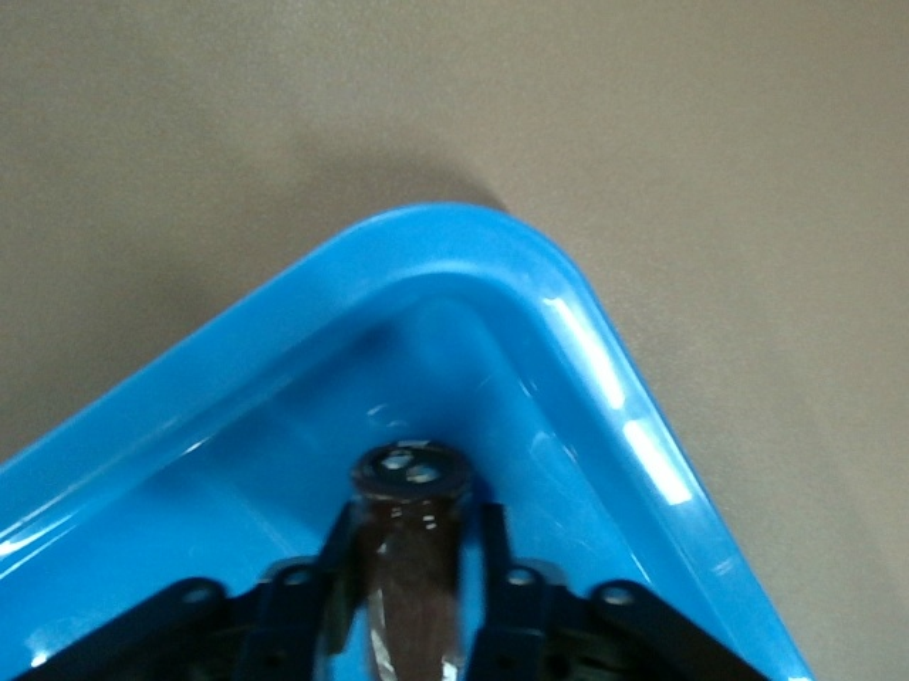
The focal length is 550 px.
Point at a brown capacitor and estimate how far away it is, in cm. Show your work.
Location: (412, 485)
Edges: (361, 561), (458, 561)
Size in the image = 458 - 361 = 97 px
Actual size ≈ 2.3 cm
Distance from the camera = focal length × actual size / size in the image = 550 × 2.3 / 97 = 13.0 cm
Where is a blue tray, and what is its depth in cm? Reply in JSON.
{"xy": [436, 322], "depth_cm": 14.2}
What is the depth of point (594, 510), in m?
0.162
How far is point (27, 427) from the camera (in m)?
0.143
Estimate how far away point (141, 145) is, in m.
0.126
